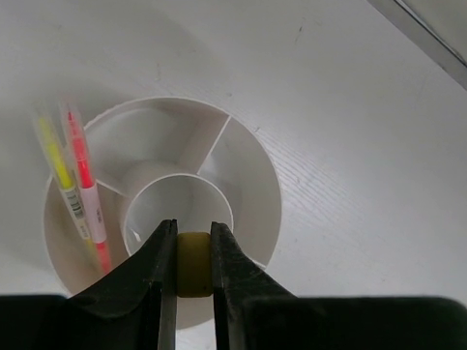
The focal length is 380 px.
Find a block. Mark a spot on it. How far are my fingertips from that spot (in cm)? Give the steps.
Where the fingertips would meet: pixel (197, 229), depth ≈ 14.9 cm
Block: pixel (192, 264), depth ≈ 12.4 cm
Ahead = object depth − fingertip depth = 12.4 − 14.9 = -2.5 cm
Right of the fingertips ≈ -0.1 cm
Down from the fingertips ≈ 0.9 cm
Straight-line distance = √(ahead² + right² + down²) = √((-2.5)² + (-0.1)² + 0.9²) = 2.7 cm
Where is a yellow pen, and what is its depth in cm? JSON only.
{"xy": [60, 168], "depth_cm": 20.1}
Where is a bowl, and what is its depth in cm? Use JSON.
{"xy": [253, 188], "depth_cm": 27.2}
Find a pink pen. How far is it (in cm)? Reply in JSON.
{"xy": [85, 184], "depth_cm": 20.5}
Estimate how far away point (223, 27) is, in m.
0.318
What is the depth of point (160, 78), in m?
0.309
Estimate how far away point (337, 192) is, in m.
0.372
